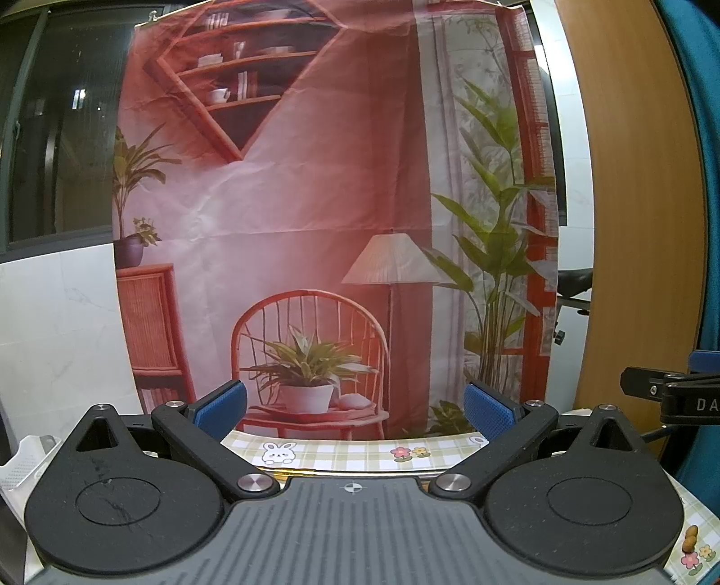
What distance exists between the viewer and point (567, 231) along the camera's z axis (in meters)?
1.04

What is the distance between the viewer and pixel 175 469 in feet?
0.19

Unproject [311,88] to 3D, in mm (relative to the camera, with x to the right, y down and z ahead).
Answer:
(-104, -504, 677)

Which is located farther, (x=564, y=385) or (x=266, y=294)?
(x=564, y=385)

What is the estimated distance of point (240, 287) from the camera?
0.76m

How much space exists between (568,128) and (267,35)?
1134 mm

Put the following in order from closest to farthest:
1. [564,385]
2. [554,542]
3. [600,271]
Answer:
[554,542]
[600,271]
[564,385]

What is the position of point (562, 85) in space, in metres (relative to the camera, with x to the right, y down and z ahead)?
(0.866, -0.902, 0.981)

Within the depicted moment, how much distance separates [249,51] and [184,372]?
0.85 meters

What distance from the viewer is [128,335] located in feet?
2.51

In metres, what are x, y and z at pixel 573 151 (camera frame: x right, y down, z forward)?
(0.854, -0.585, 1.010)

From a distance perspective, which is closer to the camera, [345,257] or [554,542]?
[554,542]

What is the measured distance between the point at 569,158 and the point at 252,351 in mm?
1308

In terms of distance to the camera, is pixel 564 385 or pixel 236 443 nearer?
pixel 236 443

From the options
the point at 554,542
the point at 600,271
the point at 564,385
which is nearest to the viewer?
the point at 554,542

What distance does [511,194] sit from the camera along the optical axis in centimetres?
74.1

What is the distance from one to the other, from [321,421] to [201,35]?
1.10 m

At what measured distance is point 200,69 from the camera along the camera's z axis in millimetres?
643

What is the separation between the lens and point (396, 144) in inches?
28.18

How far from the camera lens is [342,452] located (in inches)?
25.43

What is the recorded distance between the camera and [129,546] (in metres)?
0.03

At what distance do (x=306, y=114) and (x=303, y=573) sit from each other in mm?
814

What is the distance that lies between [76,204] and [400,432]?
1.41 m
